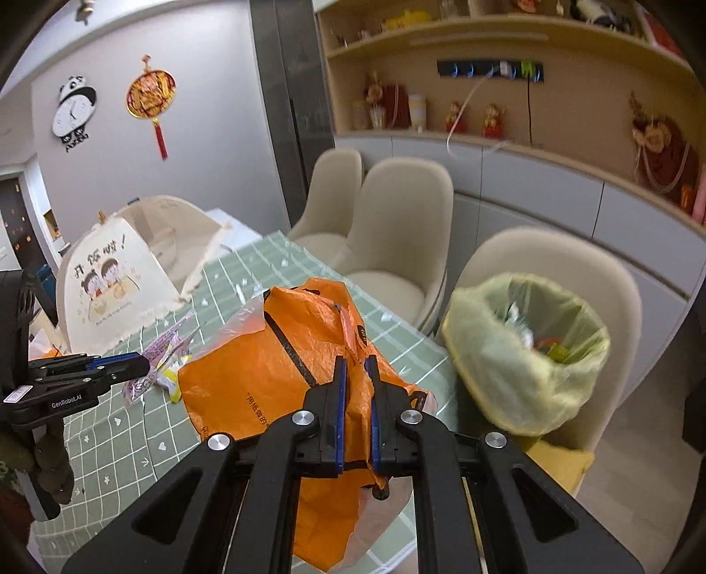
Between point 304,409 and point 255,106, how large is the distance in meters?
2.237

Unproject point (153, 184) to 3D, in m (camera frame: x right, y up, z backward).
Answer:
(-1.405, 0.788, -1.408)

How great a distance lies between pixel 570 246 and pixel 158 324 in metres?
0.813

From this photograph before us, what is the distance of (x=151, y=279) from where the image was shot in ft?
1.640

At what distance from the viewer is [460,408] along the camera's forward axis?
29.9cm

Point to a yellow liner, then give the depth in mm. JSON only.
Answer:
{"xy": [529, 349], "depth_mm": 238}

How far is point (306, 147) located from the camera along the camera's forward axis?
1514 mm

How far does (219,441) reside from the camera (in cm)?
6.4

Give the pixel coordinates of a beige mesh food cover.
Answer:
(132, 273)

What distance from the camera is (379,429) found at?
77 mm

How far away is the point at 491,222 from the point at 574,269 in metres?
0.555

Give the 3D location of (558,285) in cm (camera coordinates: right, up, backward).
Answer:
(34.1, 1.9, -36.0)

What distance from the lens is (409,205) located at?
35.00 inches

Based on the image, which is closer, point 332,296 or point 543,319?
point 332,296

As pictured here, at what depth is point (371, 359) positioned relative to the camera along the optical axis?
0.114 metres

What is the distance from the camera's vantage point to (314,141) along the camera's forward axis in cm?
143.5

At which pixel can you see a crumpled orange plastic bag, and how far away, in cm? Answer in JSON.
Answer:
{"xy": [282, 367], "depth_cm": 12.5}

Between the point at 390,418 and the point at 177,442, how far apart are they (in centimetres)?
35.4

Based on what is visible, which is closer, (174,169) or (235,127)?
(174,169)
